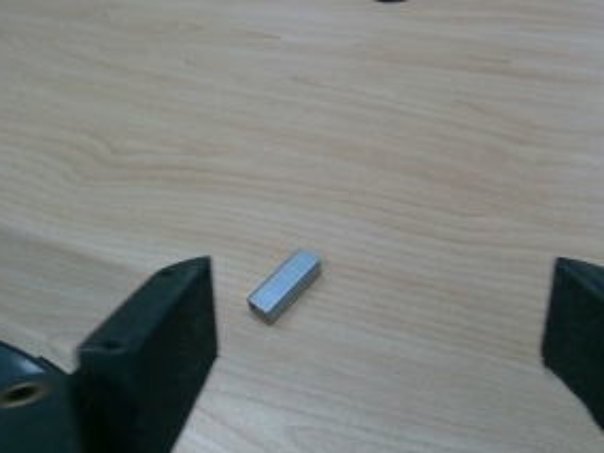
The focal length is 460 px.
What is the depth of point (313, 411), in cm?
17.4
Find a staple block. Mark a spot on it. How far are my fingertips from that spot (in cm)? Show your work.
Where the fingertips would meet: at (376, 281), depth ≈ 11.2 cm
Staple block: at (283, 286), depth ≈ 20.0 cm
Ahead = object depth − fingertip depth = 20.0 − 11.2 = 8.8 cm
Right of the fingertips ≈ -3.3 cm
Down from the fingertips ≈ 0.7 cm
Distance = √(ahead² + right² + down²) = √(8.8² + (-3.3)² + 0.7²) = 9.4 cm
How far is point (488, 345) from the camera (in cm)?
18.7
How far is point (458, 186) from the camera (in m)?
0.246
